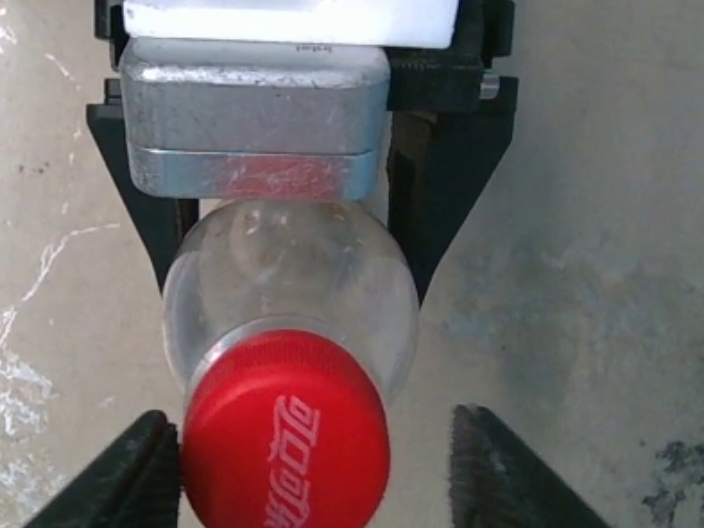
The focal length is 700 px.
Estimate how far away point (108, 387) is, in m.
0.326
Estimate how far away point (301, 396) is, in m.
0.092
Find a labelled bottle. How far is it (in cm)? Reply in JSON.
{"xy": [271, 317], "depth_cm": 10.7}
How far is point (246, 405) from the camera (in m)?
0.092
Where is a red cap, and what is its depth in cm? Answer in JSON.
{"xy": [285, 469], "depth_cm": 9.3}
